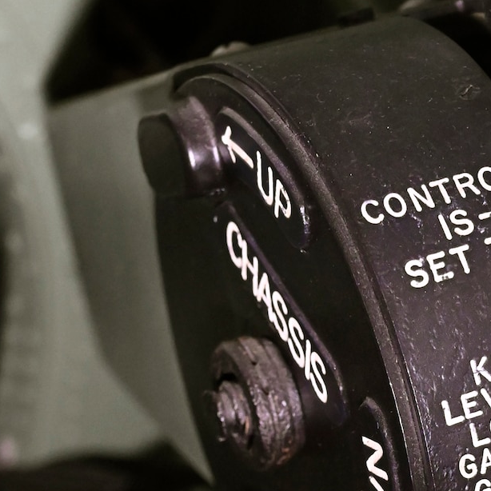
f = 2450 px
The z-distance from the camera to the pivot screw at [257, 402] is 49 cm.
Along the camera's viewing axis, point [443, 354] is 46 cm out.
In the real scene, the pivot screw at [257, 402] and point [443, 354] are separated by 5 cm, point to point.
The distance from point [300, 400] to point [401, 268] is 4 cm.
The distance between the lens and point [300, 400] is 49 cm.
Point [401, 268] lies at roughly 46 cm from the camera.
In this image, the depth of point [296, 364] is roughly 49 cm.
